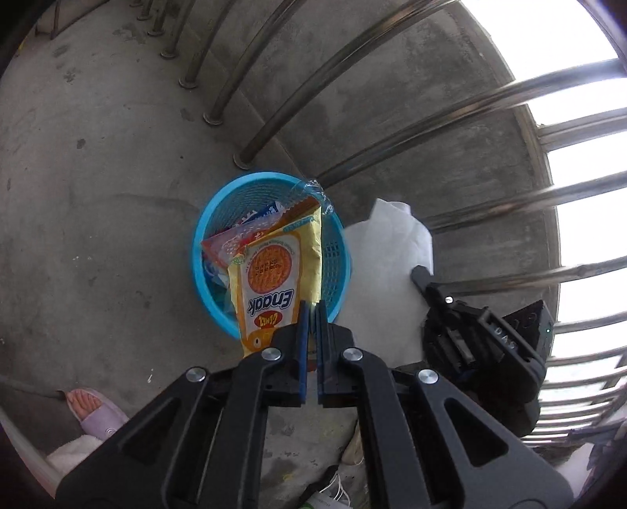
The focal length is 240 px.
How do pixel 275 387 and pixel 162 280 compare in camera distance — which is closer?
pixel 275 387

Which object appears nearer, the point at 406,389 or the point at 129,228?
the point at 406,389

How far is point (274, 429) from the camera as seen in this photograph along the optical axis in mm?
481

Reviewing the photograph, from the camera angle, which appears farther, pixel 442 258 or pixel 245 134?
pixel 245 134

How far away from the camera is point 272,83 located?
459 millimetres

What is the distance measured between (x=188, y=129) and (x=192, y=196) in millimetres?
180

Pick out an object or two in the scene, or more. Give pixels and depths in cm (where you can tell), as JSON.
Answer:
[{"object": "concrete balcony floor", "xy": [98, 195]}, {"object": "blue mesh basket", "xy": [199, 236]}, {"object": "steel railing", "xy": [407, 136], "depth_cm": 35.2}]

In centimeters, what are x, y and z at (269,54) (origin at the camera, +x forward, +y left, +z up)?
(40.6, 10.3, 44.3)

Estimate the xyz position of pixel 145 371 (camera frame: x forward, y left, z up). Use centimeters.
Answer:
(34.2, 33.5, -24.1)

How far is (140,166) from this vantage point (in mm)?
395

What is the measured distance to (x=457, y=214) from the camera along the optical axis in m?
0.417

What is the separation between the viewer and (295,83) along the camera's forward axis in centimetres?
43.2

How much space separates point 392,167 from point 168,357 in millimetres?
590

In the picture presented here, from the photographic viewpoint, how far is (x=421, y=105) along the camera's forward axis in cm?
33.1

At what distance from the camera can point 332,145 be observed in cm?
49.0

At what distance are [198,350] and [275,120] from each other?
0.465m

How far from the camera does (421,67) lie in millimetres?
281

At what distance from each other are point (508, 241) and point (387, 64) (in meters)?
0.407
